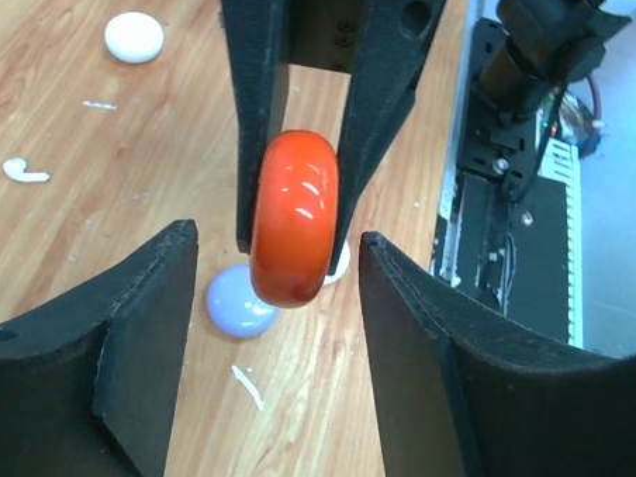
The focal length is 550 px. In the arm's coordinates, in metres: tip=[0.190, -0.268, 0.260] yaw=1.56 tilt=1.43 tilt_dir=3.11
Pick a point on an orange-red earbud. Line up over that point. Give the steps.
Orange-red earbud: pixel (293, 227)
Going straight down, the gripper lands at: (273, 236)
Offset right in the picture ≈ 0.002 m
Offset up in the picture ≈ -0.006 m
Picture right, in the arm's axes = (cos(yaw), sin(yaw)) = (cos(1.56), sin(1.56)) = (0.011, 1.000)
Picture up, in the arm's axes = (-sin(yaw), cos(yaw)) = (-1.000, 0.011)
Move = offset right × picture right + offset up × picture up = 0.002 × (0.011, 1.000) + (-0.006) × (-1.000, 0.011) = (0.006, 0.002) m
Goal = tip + move = (0.190, -0.268) + (0.006, 0.002) = (0.196, -0.266) m
Length of the move = √(0.006² + 0.002²) = 0.006 m
Lined up before the move (within 0.02 m)? 0.006 < 0.02, so yes
